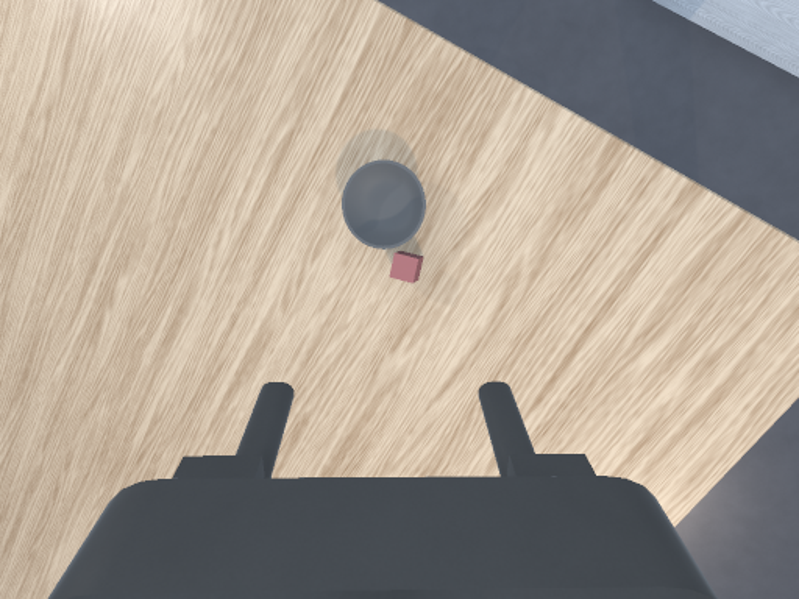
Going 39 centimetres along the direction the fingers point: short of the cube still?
Nope.

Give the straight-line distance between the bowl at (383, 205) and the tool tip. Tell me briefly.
Estimated at 30.7 centimetres.

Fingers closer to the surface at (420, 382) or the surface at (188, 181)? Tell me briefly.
That's the surface at (420, 382).

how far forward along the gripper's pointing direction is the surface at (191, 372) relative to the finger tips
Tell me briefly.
Still 32.6 centimetres.

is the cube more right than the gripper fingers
Yep.

